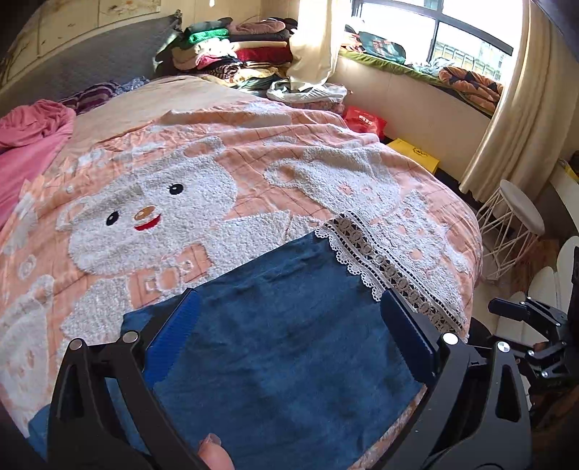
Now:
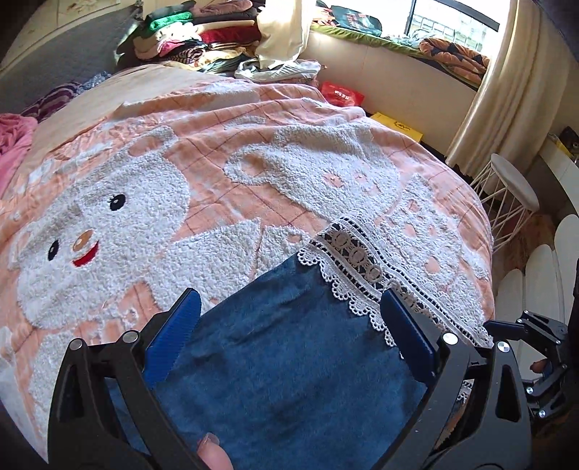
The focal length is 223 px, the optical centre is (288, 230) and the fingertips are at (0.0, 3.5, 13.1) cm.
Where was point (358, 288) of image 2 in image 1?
[354, 257]
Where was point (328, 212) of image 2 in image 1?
[338, 210]
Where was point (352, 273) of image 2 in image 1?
[351, 247]
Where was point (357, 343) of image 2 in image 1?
[351, 293]
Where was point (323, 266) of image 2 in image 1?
[331, 239]
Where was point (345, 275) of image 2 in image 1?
[346, 248]
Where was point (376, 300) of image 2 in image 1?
[367, 266]
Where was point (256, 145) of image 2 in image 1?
[288, 160]
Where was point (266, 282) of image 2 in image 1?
[292, 246]
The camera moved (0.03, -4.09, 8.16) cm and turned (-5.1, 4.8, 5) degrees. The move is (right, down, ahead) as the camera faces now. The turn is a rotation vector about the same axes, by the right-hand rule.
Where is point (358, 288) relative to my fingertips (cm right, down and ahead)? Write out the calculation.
In image 1: (354, 257)
Lens distortion: small
With the camera's turn undone = (354, 257) rotated by (5.1, -4.8, -5) degrees = (335, 232)
Disparity in y = 232 - 288 = -56 px
Pixels from centre = 232 - 230 = 2 px
Depth = (focal length * move down - pixels from centre * move ahead) / disparity = (223 * (-4.09) - 2 * 8.16) / (-56) = (-912.07 - 16.32) / (-56) = -928.39 / (-56) = 16.6 cm
Right of the camera ~ 5.5 cm
Down from the camera ~ 4.5 cm
From the fingertips = (right, down, depth) - fingertips = (5.5, 4.5, 16.6) - (0.0, 3.5, 13.1) = (5.5, 1.0, 3.5) cm
Between the fingers? no
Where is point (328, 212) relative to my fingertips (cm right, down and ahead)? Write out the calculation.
In image 1: (338, 210)
Lens distortion: small
With the camera's turn undone = (338, 210) rotated by (5.1, -4.8, -5) degrees = (316, 187)
Disparity in y = 187 - 212 = -25 px
Pixels from centre = 187 - 230 = -43 px
Depth = (focal length * move down - pixels from centre * move ahead) / disparity = (223 * (-4.09) - (-43) * 8.16) / (-25) = (-912.07 - (-350.88)) / (-25) = -561.19 / (-25) = 22.4 cm
Right of the camera = (x - centre x) * depth / focal length = (328 - 288) * 22.4 / 223 = 4.0 cm
Down from the camera = (y - centre y) * depth / focal length = (212 - 230) * 22.4 / 223 = -1.8 cm
From the fingertips = (right, down, depth) - fingertips = (4.0, -1.8, 22.4) - (0.0, 3.5, 13.1) = (4.0, -5.3, 9.3) cm
Between the fingers? no
